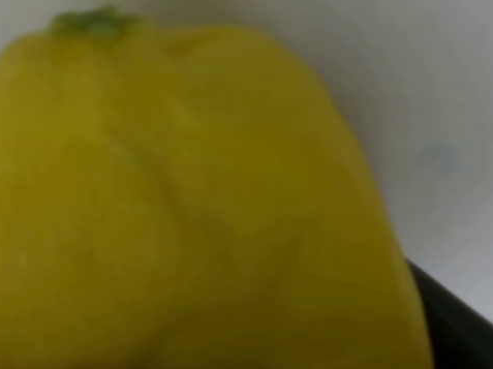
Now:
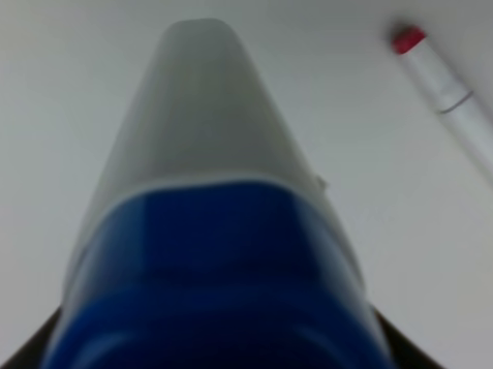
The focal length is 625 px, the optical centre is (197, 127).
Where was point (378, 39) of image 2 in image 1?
out of view
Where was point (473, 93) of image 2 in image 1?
out of view
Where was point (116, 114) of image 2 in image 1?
out of view
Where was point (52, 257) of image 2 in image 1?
out of view
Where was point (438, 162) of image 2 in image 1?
out of view
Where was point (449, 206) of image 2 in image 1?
out of view
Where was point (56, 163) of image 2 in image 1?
out of view
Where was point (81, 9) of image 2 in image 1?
out of view
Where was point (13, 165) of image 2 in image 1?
out of view
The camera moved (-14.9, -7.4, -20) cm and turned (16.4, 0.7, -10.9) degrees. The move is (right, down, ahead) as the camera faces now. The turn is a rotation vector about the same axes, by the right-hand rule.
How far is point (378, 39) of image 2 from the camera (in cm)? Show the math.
Same point in image 1: out of view, so can't triangulate
Depth by eye ≈ 28.2 cm
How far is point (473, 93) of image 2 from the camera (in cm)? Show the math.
Same point in image 1: out of view, so can't triangulate
Depth by eye ≈ 28.7 cm
